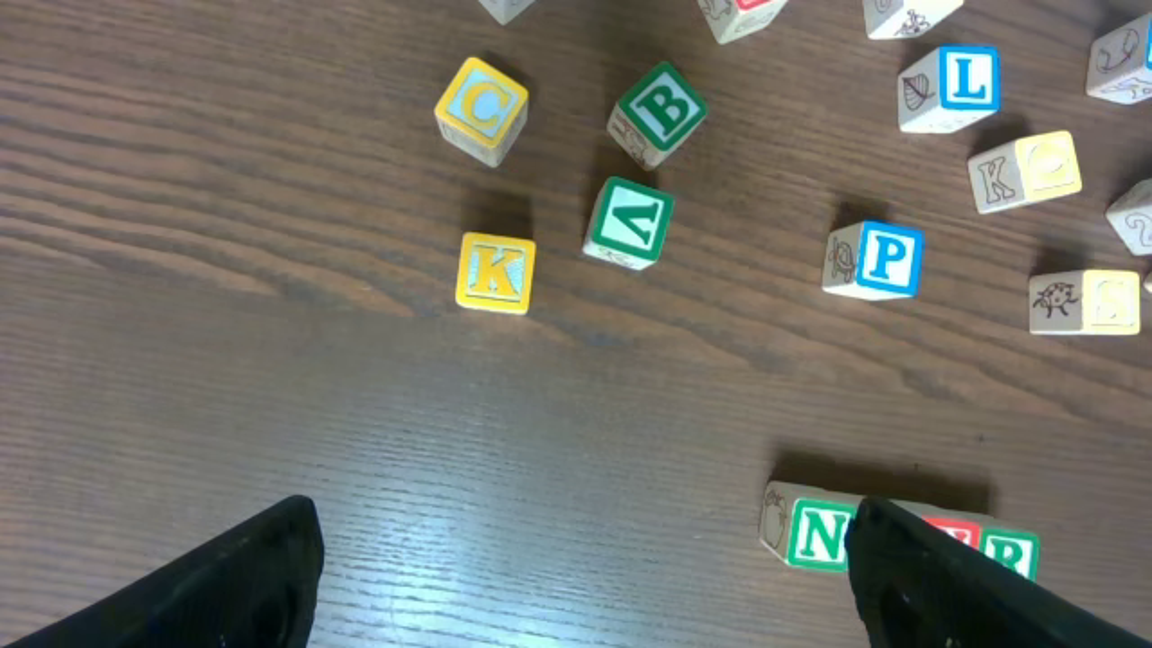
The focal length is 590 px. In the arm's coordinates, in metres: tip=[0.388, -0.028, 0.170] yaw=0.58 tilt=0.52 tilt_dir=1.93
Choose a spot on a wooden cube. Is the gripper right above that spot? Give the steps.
Wooden cube: at (949, 87)
Spot straight below the gripper: (527, 417)
Gap right in the image ≈ 0.188 m
Gap up in the image ≈ 0.154 m
Image right, in the arm's axes = (cos(yaw), sin(yaw)) = (cos(0.58), sin(0.58)) = (0.836, 0.548)
Image up, in the arm's axes = (-sin(yaw), cos(yaw)) = (-0.548, 0.836)
Move = gap right × image right + gap up × image up = 0.188 × (0.836, 0.548) + 0.154 × (-0.548, 0.836) = (0.073, 0.232) m
New position = tip + move = (0.388, -0.028) + (0.073, 0.232) = (0.461, 0.204) m
Length of the move = √(0.073² + 0.232²) = 0.243 m
Lined up (within 0.02 m)? 0.243 ≥ 0.02, so no
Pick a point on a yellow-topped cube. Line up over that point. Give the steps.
Yellow-topped cube: at (497, 258)
Spot straight below the gripper: (527, 417)
Gap right in the image ≈ -0.015 m
Gap up in the image ≈ 0.068 m
Image right, in the arm's axes = (cos(yaw), sin(yaw)) = (cos(0.58), sin(0.58)) = (0.836, 0.548)
Image up, in the arm's axes = (-sin(yaw), cos(yaw)) = (-0.548, 0.836)
Move = gap right × image right + gap up × image up = -0.015 × (0.836, 0.548) + 0.068 × (-0.548, 0.836) = (-0.050, 0.049) m
New position = tip + move = (0.388, -0.028) + (-0.050, 0.049) = (0.338, 0.021) m
Length of the move = √((-0.050)² + 0.049²) = 0.070 m
Already lined up (within 0.02 m)? 0.070 ≥ 0.02, so no
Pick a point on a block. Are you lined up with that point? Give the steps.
Block: at (481, 108)
Spot straight below the gripper: (527, 417)
Gap right in the image ≈ -0.024 m
Gap up in the image ≈ 0.130 m
Image right, in the arm's axes = (cos(yaw), sin(yaw)) = (cos(0.58), sin(0.58)) = (0.836, 0.548)
Image up, in the arm's axes = (-sin(yaw), cos(yaw)) = (-0.548, 0.836)
Move = gap right × image right + gap up × image up = -0.024 × (0.836, 0.548) + 0.130 × (-0.548, 0.836) = (-0.091, 0.096) m
New position = tip + move = (0.388, -0.028) + (-0.091, 0.096) = (0.297, 0.068) m
Length of the move = √((-0.091)² + 0.096²) = 0.132 m
Lined up (within 0.02 m)? 0.132 ≥ 0.02, so no
